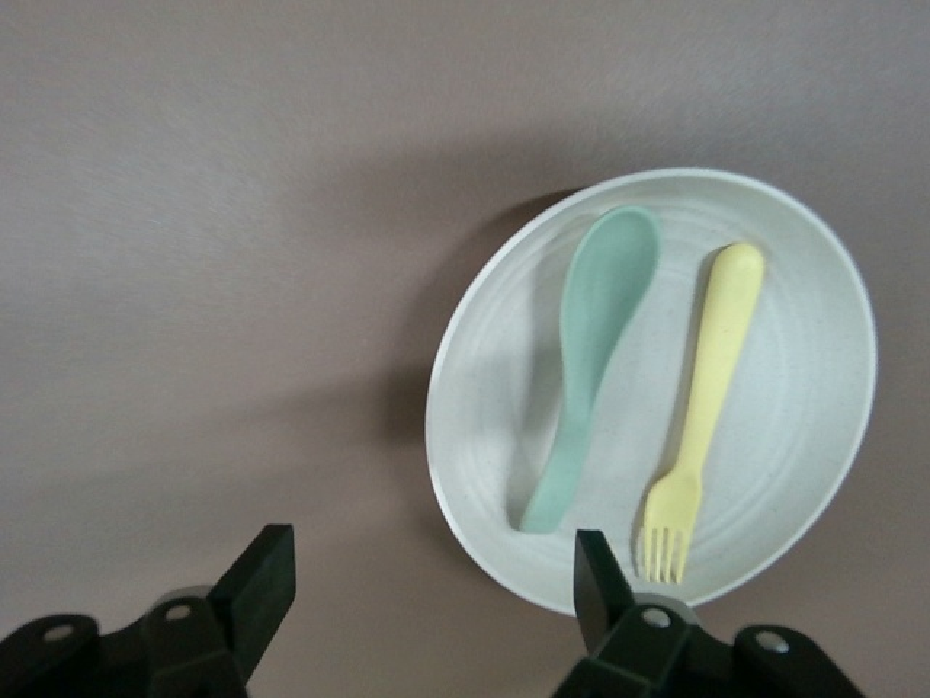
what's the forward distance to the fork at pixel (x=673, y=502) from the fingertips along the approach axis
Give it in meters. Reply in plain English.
Only counting the approach direction, the fork at pixel (x=673, y=502) is forward of the fingertip plane by 0.104m.
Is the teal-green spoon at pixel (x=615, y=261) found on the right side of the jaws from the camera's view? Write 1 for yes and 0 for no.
1
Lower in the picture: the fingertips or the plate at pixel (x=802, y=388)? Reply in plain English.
The fingertips are lower in the picture.
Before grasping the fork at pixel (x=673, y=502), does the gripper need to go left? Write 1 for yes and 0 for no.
0
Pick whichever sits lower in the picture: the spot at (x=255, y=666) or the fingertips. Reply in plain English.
The spot at (x=255, y=666) is lower in the picture.
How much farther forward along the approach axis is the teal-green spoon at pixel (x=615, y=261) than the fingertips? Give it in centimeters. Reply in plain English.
For the fingertips to be even with the teal-green spoon at pixel (x=615, y=261), the arm must advance 6.7cm.
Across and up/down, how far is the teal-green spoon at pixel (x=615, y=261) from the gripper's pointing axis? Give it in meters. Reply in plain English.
In the gripper frame, pointing the fingers straight at the teal-green spoon at pixel (x=615, y=261) calls for a shift of 0.068m right and 0.094m up.
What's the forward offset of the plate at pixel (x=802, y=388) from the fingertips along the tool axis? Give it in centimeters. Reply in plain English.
The remaining forward travel before the fingers are even with the plate at pixel (x=802, y=388) is 10.7cm.
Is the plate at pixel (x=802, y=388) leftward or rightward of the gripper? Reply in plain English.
In the photo, the plate at pixel (x=802, y=388) is found to the right of the gripper.
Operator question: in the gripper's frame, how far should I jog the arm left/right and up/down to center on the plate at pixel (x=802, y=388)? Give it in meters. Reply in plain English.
The alignment correction needed for the plate at pixel (x=802, y=388) in the gripper frame is 0.169m right and 0.037m up.
